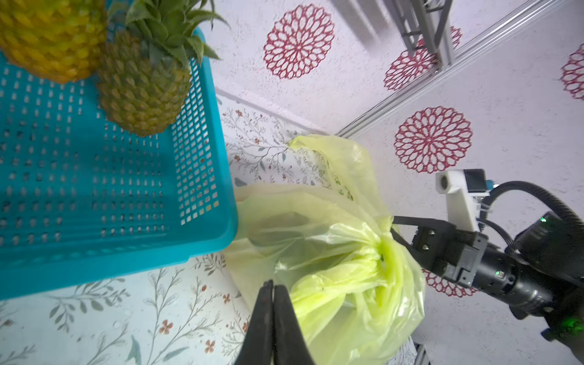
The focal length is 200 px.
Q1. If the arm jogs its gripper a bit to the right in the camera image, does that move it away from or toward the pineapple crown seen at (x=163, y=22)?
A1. Away from.

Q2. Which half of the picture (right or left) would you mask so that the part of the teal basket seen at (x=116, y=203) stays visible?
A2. Right.

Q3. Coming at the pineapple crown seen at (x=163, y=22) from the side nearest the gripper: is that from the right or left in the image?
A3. Right.

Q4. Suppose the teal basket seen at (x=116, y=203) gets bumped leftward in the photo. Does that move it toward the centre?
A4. No.

